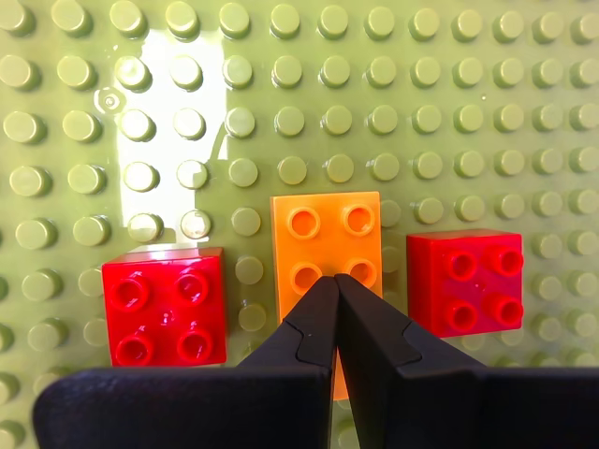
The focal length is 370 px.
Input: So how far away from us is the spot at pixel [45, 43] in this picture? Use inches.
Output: 4.4 in
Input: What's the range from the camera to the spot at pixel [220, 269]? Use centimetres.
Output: 10.9 cm
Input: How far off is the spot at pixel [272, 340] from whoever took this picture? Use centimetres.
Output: 6.6 cm
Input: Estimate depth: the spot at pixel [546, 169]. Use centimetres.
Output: 13.2 cm
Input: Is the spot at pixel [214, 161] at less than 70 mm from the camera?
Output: no
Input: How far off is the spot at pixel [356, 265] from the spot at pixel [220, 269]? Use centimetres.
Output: 4.0 cm
